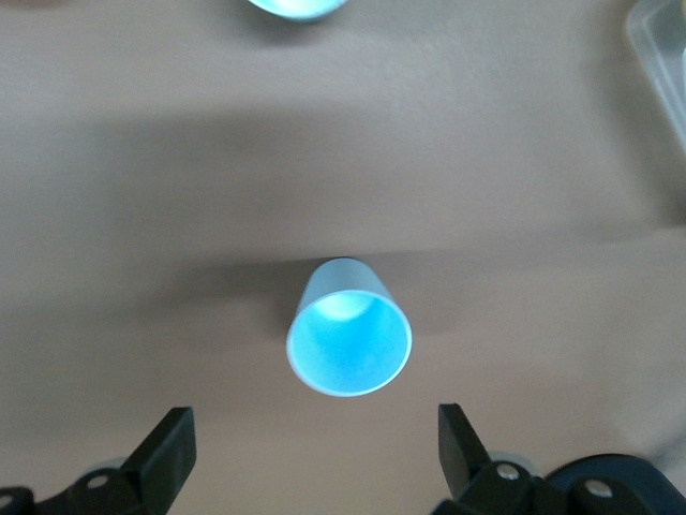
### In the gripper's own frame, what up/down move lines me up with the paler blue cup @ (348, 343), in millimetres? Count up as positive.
-21

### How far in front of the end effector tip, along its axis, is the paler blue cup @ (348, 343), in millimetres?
146

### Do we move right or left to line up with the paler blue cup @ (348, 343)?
right

